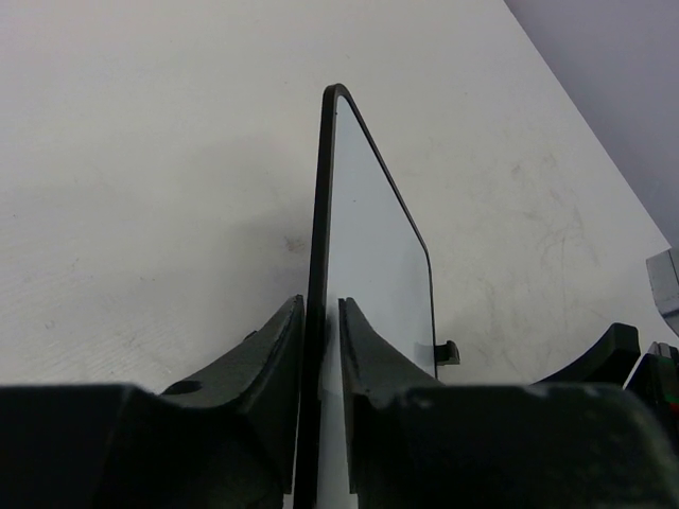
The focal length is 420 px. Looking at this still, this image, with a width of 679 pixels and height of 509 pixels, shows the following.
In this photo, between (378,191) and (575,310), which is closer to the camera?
(378,191)

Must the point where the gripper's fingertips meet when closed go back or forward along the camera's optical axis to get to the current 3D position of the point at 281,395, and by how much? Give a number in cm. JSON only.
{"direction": "back", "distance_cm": 5.2}

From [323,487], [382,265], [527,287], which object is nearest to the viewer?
[323,487]

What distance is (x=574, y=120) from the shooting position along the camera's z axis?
66.8cm

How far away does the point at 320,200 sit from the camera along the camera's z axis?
154mm

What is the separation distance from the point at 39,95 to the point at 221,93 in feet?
0.415

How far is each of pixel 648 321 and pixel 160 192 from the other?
60.9cm

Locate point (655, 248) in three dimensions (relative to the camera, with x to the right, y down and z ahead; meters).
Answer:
(0.492, -0.016, 0.638)

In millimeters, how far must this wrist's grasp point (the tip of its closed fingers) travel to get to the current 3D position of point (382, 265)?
71

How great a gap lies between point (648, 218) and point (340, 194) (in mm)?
711

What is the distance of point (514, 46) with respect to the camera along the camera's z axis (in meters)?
0.660

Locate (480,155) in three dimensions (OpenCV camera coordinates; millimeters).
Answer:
(170, -124, 496)

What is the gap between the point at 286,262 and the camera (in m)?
0.315

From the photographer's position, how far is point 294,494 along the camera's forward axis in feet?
0.382

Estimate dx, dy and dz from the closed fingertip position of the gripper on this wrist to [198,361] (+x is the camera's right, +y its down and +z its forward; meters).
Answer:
(-0.081, 0.046, 0.109)

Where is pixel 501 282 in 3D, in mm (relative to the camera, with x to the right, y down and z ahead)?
(169, 24, 429)

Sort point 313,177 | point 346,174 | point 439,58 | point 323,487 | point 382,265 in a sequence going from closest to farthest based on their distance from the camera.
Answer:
point 323,487
point 346,174
point 382,265
point 313,177
point 439,58

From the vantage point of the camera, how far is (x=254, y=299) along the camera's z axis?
0.955ft

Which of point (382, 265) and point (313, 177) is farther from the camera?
point (313, 177)

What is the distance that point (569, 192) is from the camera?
0.570 meters

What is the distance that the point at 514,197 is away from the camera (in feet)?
1.632

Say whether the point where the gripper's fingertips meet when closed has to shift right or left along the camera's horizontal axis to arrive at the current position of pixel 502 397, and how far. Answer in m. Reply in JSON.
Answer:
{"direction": "right", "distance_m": 0.018}

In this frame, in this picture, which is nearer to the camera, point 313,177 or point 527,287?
point 313,177

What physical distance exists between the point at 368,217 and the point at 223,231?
138mm

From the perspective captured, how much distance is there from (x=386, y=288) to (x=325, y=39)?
13.10 inches

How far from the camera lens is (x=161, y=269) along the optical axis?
268 mm

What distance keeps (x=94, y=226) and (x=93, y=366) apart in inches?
3.39
